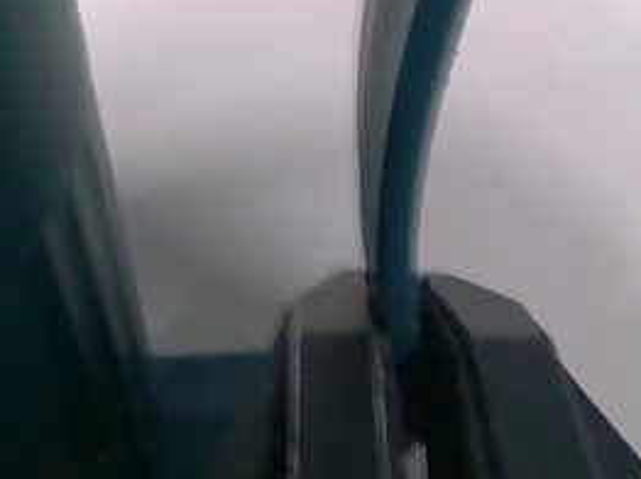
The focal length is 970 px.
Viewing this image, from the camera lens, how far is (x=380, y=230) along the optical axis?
7.7 centimetres

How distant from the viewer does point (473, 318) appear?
0.08 metres

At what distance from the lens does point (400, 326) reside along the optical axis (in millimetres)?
82

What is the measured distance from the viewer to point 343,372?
7.4cm

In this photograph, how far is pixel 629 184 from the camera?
0.14m

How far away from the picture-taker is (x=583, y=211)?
0.14 metres
